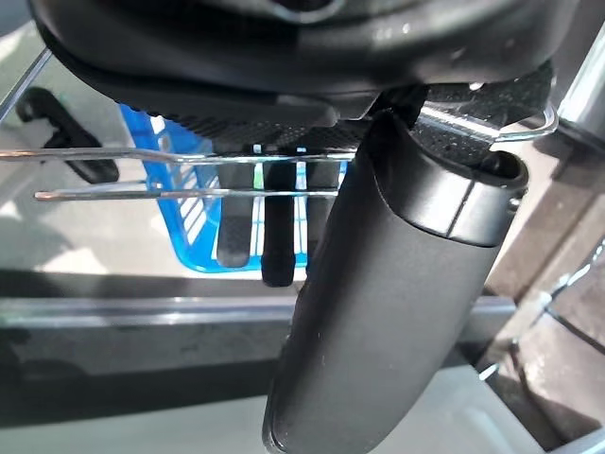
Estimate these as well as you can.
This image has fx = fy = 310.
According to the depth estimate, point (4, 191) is 540 mm from the camera.
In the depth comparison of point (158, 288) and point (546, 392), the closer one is point (158, 288).
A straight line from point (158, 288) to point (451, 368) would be 1029 mm long.
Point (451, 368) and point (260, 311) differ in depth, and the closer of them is point (260, 311).
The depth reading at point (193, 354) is 672 mm.
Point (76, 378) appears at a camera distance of 602 mm.
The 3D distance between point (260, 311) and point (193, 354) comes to 171 mm.
